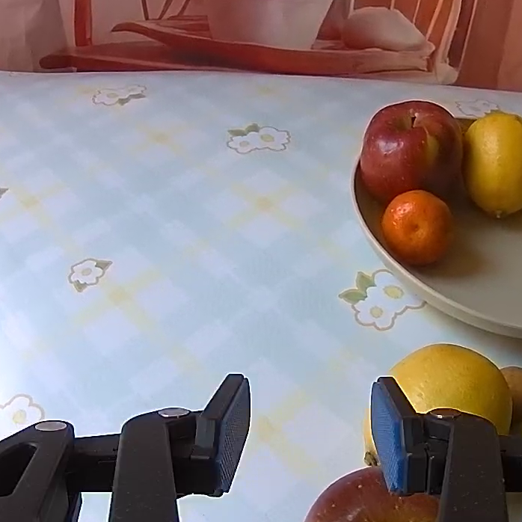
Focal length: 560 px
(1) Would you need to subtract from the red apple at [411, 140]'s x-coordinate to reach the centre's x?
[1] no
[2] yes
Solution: [2] yes
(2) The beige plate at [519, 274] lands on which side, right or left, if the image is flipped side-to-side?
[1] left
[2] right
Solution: [1] left
